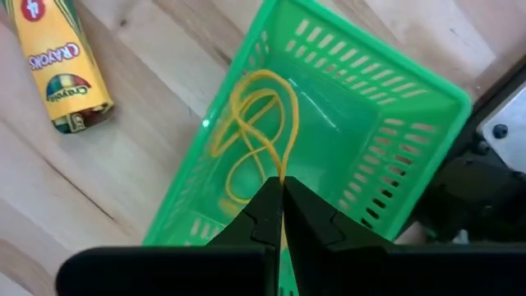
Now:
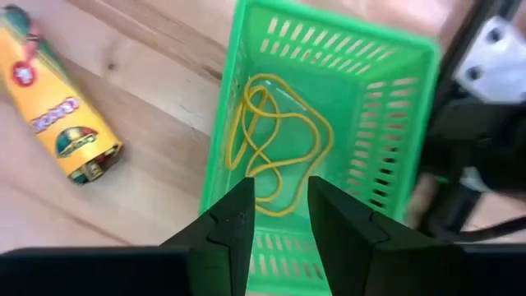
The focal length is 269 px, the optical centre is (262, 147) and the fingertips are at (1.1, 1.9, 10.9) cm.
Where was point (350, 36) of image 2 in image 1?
[380, 62]
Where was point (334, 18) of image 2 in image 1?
[368, 38]
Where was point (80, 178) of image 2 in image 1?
[63, 127]
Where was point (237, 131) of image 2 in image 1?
[233, 120]
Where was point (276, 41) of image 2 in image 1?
[303, 45]
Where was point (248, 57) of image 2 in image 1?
[271, 52]
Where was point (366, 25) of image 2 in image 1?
[400, 54]
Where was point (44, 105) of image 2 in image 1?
[45, 44]
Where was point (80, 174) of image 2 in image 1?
[64, 123]
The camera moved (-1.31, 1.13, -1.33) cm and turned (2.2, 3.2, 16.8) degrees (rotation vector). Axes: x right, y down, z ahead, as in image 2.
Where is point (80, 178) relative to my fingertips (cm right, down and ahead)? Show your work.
In image 1: (63, 127)
Lens distortion: small
Corrected for the turn = (63, 127) rotated by (-2.2, -3.2, -16.8) degrees = (43, 200)
Shift in x = 43 - 80 = -37 px
Pixels from centre = 43 - 262 = -219 px
Depth = (focal length * move right - pixels from centre * move ahead) / shift = (269 * (-1.31) - (-219) * (-1.33)) / (-37) = (-352.39 - 291.27) / (-37) = -643.66 / (-37) = 17.4 cm
Right of the camera = (x - centre x) * depth / focal length = (80 - 262) * 17.4 / 269 = -11.8 cm
Down from the camera = (y - centre y) * depth / focal length = (178 - 147) * 17.4 / 269 = 2.0 cm
From the fingertips = (right, down, depth) - fingertips = (-11.8, 2.0, 17.4) - (1.1, 1.9, 10.9) = (-12.9, 0.1, 6.5) cm
Between the fingers? no
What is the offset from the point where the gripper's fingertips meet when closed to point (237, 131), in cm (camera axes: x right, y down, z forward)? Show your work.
In image 1: (233, 120)
Lens distortion: small
Corrected for the turn = (233, 120) rotated by (-2.2, -3.2, -16.8) degrees = (213, 142)
Shift in x = 213 - 237 = -24 px
Pixels from centre = 213 - 262 = -49 px
Depth = (focal length * move right - pixels from centre * move ahead) / shift = (269 * (-1.31) - (-49) * (-1.33)) / (-24) = (-352.39 - 65.17) / (-24) = -417.56 / (-24) = 17.4 cm
Right of the camera = (x - centre x) * depth / focal length = (237 - 262) * 17.4 / 269 = -1.6 cm
Down from the camera = (y - centre y) * depth / focal length = (131 - 147) * 17.4 / 269 = -1.0 cm
From the fingertips = (right, down, depth) - fingertips = (-1.6, -1.0, 17.4) - (1.1, 1.9, 10.9) = (-2.7, -2.9, 6.5) cm
Between the fingers? no
